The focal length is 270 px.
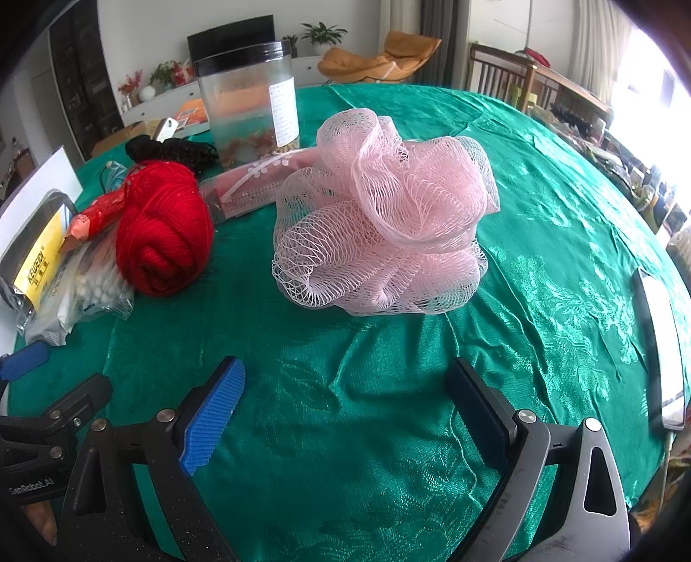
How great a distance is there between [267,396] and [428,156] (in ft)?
0.380

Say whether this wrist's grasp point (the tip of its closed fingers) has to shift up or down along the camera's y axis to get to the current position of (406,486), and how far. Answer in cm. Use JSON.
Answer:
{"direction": "down", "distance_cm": 4.1}

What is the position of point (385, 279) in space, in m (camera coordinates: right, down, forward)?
(0.015, -0.003, 0.092)

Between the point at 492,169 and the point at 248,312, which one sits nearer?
the point at 248,312

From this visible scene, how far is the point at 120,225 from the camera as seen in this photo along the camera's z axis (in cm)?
10.0

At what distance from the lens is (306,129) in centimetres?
26.1

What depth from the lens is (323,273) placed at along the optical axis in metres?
0.091

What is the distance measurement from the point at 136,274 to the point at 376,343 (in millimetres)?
122

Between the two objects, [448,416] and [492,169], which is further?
[492,169]

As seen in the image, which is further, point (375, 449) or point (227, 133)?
point (227, 133)

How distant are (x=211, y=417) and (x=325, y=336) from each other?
6.2cm

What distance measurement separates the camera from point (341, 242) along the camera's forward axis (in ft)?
0.292

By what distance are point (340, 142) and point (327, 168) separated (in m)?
0.012

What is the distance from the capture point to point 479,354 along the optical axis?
0.110 metres

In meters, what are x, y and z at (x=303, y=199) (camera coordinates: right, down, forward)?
(-0.015, -0.035, 0.104)

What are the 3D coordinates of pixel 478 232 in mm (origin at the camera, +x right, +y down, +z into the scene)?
(91, -36, 159)

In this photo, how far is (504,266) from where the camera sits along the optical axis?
141 millimetres

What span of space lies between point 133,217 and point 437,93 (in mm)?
545

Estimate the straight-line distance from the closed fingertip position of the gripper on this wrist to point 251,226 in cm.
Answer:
10.4

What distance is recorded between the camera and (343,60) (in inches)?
57.41

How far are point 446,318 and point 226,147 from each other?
0.699 ft

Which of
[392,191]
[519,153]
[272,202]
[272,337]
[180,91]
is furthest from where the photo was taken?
[180,91]

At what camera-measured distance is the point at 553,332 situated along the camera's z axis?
0.369ft

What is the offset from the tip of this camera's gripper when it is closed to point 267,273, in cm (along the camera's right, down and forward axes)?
(-4.2, -4.4, 1.4)

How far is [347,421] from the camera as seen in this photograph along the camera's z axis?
0.097 m

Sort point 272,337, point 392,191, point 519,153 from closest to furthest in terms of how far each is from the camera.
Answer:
point 392,191 < point 272,337 < point 519,153

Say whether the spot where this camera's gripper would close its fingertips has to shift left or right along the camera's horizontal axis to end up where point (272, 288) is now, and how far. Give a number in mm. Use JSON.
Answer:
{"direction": "left", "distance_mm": 38}
